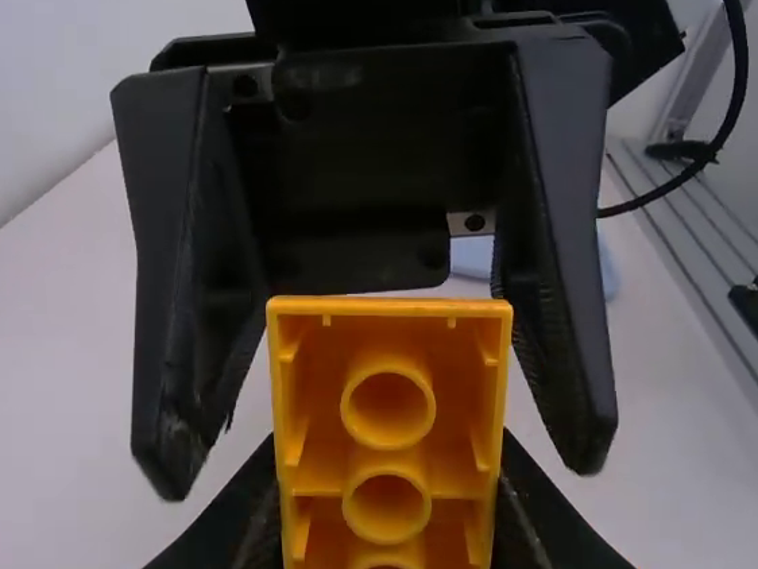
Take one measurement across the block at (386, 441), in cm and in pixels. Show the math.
Physical span ≈ 3.1 cm
Opposite edges: (275, 441), (501, 441)
Span in the image = 501 − 275 = 226 px
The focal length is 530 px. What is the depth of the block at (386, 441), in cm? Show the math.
Depth = focal length × physical span / span in the image = 530 × 3.1 / 226 = 7.3 cm
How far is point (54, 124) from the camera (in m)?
0.55
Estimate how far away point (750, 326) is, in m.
0.48
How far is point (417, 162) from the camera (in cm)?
12.8
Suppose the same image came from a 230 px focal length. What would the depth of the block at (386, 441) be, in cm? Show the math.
Depth = focal length × physical span / span in the image = 230 × 3.1 / 226 = 3.2 cm
